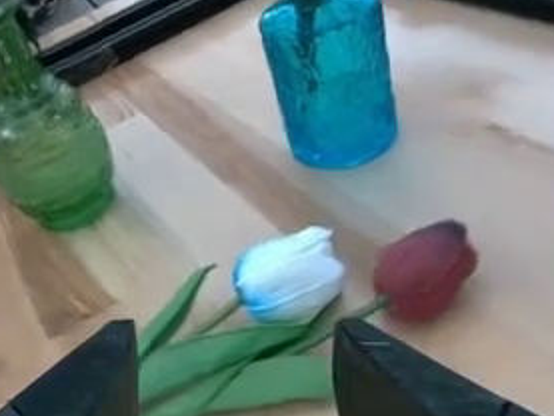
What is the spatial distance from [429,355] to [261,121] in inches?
8.63

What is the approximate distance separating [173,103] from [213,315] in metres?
0.233

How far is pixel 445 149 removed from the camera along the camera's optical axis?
365 mm

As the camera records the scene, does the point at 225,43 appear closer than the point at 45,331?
No

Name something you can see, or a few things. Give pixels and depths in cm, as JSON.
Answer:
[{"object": "maroon tulip", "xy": [425, 267], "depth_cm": 26.6}, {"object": "white tulip", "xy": [287, 269], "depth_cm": 27.1}]

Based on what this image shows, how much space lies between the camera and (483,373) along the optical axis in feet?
0.829

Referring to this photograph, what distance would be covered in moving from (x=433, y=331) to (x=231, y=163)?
18.0 centimetres

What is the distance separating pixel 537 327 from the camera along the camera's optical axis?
0.264m

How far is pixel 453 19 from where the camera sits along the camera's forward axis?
0.481 meters

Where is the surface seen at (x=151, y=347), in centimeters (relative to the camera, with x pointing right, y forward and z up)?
(-5.6, 27.8, -6.1)

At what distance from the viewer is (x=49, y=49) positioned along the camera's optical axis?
0.602 meters

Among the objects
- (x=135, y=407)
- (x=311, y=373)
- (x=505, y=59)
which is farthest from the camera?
(x=505, y=59)

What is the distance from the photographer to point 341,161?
36.6 cm

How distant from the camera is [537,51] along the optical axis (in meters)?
0.422

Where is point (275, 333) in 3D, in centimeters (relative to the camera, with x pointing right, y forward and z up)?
(-0.2, 26.7, -5.2)

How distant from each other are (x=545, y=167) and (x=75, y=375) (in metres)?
0.303

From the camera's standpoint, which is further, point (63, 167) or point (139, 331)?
point (63, 167)

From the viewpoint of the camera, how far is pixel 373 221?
0.333 metres
